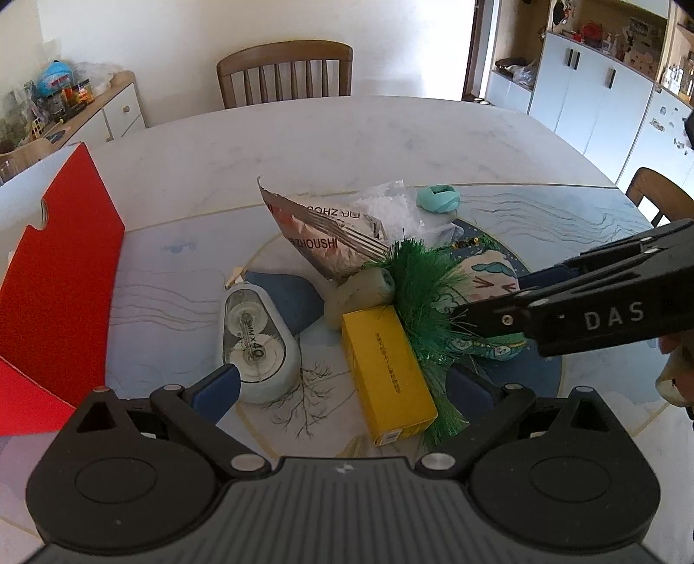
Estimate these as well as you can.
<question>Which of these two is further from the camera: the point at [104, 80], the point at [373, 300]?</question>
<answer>Between the point at [104, 80] and the point at [373, 300], the one lying at greater depth is the point at [104, 80].</answer>
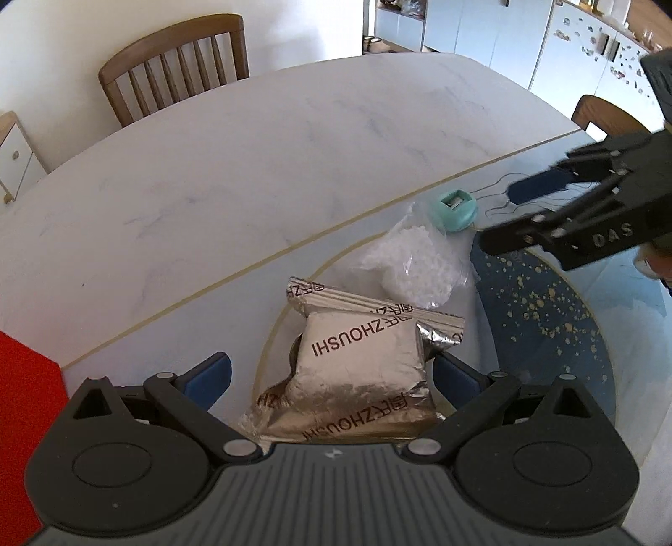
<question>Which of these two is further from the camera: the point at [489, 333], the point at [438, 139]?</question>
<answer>Between the point at [489, 333] and the point at [438, 139], the one lying at greater depth is the point at [438, 139].</answer>
